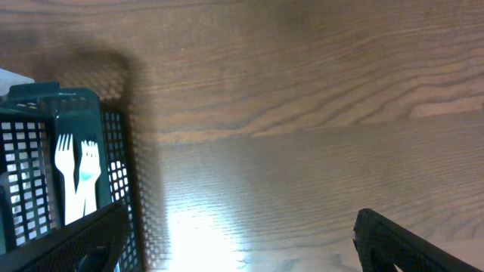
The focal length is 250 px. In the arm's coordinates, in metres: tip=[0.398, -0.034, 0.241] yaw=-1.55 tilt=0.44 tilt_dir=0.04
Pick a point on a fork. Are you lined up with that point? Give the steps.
Fork: pixel (64, 149)
Going straight down, the gripper lands at: (242, 161)
Error right in the picture ≈ -0.248 m
Error up in the picture ≈ 0.015 m
Picture right, in the arm's axes = (cos(yaw), sin(yaw)) = (cos(-1.55), sin(-1.55)) = (0.021, -1.000)
Picture up, in the arm's axes = (-sin(yaw), cos(yaw)) = (1.000, 0.021)
Move = error right × picture right + error up × picture up = -0.248 × (0.021, -1.000) + 0.015 × (1.000, 0.021) = (0.010, 0.248) m
Goal = tip + move = (0.398, -0.034) + (0.010, 0.248) = (0.408, 0.214) m
Distance to move = √(0.010² + 0.248²) = 0.248 m
Lined up (within 0.02 m)? 0.248 ≥ 0.02, so no
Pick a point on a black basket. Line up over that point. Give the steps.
Black basket: pixel (46, 110)
Going straight down, the gripper lands at: (242, 161)
Error right in the picture ≈ -0.255 m
Error up in the picture ≈ 0.067 m
Picture right, in the arm's axes = (cos(yaw), sin(yaw)) = (cos(-1.55), sin(-1.55)) = (0.021, -1.000)
Picture up, in the arm's axes = (-sin(yaw), cos(yaw)) = (1.000, 0.021)
Move = error right × picture right + error up × picture up = -0.255 × (0.021, -1.000) + 0.067 × (1.000, 0.021) = (0.062, 0.256) m
Goal = tip + move = (0.398, -0.034) + (0.062, 0.256) = (0.460, 0.222) m
Distance to move = √(0.062² + 0.256²) = 0.263 m
Lined up to begin with (within 0.02 m)? 0.263 ≥ 0.02, so no
